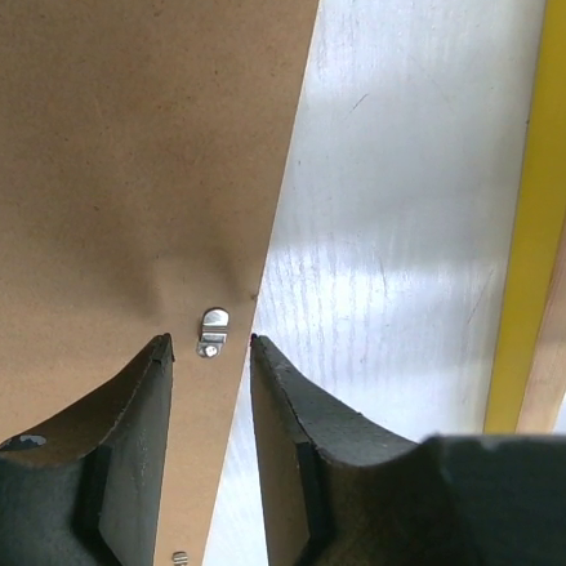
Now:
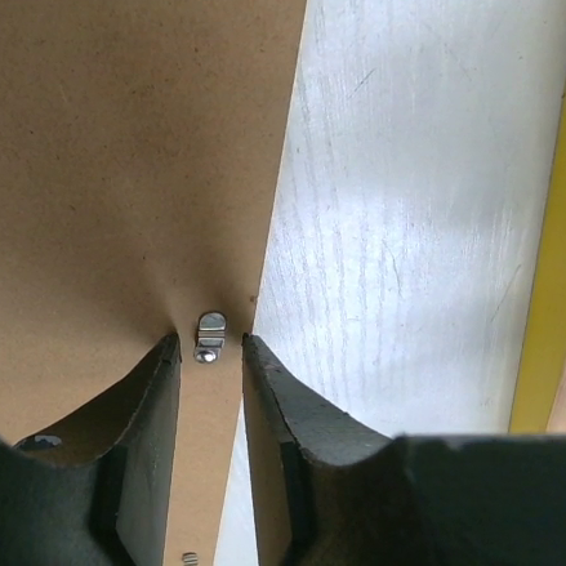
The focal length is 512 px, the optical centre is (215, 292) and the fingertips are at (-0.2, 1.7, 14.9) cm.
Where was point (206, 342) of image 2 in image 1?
[209, 337]
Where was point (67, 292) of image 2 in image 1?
[85, 287]
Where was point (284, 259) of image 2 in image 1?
[283, 261]
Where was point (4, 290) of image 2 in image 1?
[25, 284]
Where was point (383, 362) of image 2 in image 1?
[370, 360]
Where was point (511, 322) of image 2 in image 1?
[485, 324]
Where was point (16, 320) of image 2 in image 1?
[35, 313]
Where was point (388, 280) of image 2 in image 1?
[376, 282]
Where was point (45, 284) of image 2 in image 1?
[63, 279]
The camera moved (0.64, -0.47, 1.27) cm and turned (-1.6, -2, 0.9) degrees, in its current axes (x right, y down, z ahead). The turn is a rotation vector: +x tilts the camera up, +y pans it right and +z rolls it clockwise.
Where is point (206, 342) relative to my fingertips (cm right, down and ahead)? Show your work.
Match in image 1: (209, 337)
Lens distortion: small
With the camera's turn undone = (209, 337) rotated by (1.6, 2, -0.9) degrees = (227, 323)
Parallax in x = 227 - 206 = 21 px
Pixels from centre = 227 - 215 = 12 px
Depth = (focal length * move right - pixels from centre * move ahead) / parallax = (512 * 0.64 - 12 * 1.27) / 21 = (327.68 - 15.24) / 21 = 312.44 / 21 = 14.9 cm
Right of the camera = (x - centre x) * depth / focal length = (206 - 215) * 14.9 / 512 = -0.3 cm
Down from the camera = (y - centre y) * depth / focal length = (342 - 292) * 14.9 / 512 = 1.5 cm
Offset = (right, down, depth) - fingertips = (-0.3, 1.5, 14.9) - (-0.2, 1.7, 14.9) = (-0.1, -0.2, 0.0) cm
Between the fingers? yes
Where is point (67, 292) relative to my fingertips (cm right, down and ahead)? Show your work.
Match in image 1: (85, 287)
Lens distortion: small
With the camera's turn undone = (85, 287) rotated by (1.6, 2, -0.9) degrees = (104, 275)
Parallax in x = 104 - 67 = 37 px
Pixels from centre = 104 - 215 = -111 px
Depth = (focal length * move right - pixels from centre * move ahead) / parallax = (512 * 0.64 - (-111) * 1.27) / 37 = (327.68 - (-140.97)) / 37 = 468.65 / 37 = 12.7 cm
Right of the camera = (x - centre x) * depth / focal length = (67 - 215) * 12.7 / 512 = -3.7 cm
Down from the camera = (y - centre y) * depth / focal length = (292 - 292) * 12.7 / 512 = 0.0 cm
Offset = (right, down, depth) - fingertips = (-3.7, 0.0, 12.7) - (-0.2, 1.7, 14.9) = (-3.5, -1.7, -2.2) cm
Between the fingers? no
